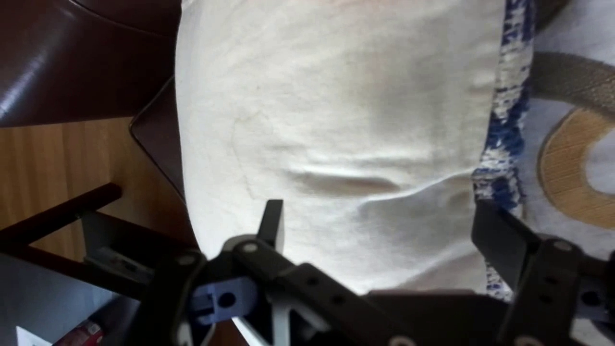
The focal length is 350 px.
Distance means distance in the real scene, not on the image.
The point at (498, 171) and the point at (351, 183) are 7.3 cm apart.
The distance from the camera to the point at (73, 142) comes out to 138.4 cm.
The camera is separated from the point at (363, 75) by 16.1 cm.
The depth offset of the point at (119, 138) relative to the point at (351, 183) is 113.1 cm.
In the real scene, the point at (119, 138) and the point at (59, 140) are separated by 31.1 cm, point to point.
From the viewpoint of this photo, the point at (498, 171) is 17.6 cm away.
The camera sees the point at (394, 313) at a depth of 8.7 cm.
